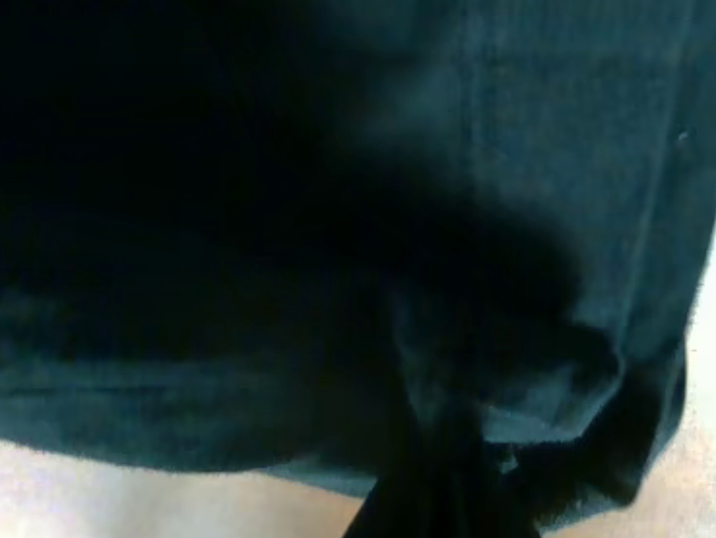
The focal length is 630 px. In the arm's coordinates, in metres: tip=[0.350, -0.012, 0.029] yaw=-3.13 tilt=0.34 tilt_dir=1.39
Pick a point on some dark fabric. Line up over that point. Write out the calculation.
Dark fabric: at (282, 146)
Spot straight below the gripper: (453, 321)
Offset right in the picture ≈ -0.029 m
Offset up in the picture ≈ 0.030 m
Picture right, in the arm's axes = (cos(yaw), sin(yaw)) = (cos(-3.13), sin(-3.13)) = (-1.000, -0.012)
Picture up, in the arm's axes = (-sin(yaw), cos(yaw)) = (0.012, -1.000)
Move = offset right × picture right + offset up × picture up = -0.029 × (-1.000, -0.012) + 0.030 × (0.012, -1.000) = (0.029, -0.030) m
Goal = tip + move = (0.350, -0.012) + (0.029, -0.030) = (0.379, -0.042) m
Distance to move = √(0.029² + (-0.030)²) = 0.042 m
Lined up before moving (within 0.02 m)? 0.042 ≥ 0.02, so no
